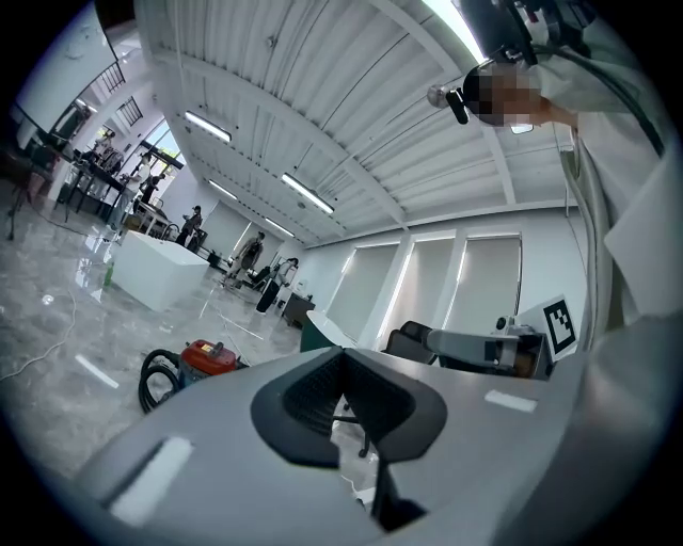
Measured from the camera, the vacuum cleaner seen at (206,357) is 0.61 meters away.
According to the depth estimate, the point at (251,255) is 4.29 meters from the camera.
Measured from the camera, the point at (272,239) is 5.07 meters away.
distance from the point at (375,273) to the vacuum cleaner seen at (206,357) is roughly 2.98 meters
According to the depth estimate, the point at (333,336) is 2.42 meters from the camera.
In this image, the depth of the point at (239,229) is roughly 4.70 meters.
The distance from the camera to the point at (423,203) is 2.32 meters.
